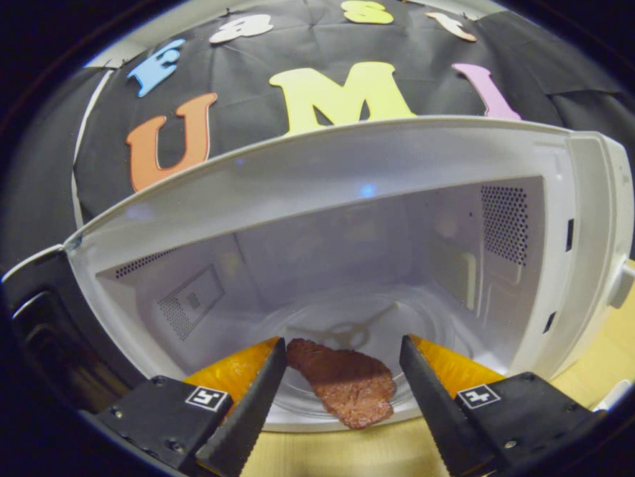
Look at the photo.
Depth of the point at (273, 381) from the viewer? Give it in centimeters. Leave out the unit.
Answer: 10.9
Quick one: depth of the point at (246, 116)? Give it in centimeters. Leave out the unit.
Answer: 50.8
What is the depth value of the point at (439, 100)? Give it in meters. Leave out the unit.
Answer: 0.471
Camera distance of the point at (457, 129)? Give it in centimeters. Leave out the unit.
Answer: 6.8
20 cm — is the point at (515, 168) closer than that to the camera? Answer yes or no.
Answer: yes
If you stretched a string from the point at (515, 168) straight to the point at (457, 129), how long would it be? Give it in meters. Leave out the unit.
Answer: 0.037
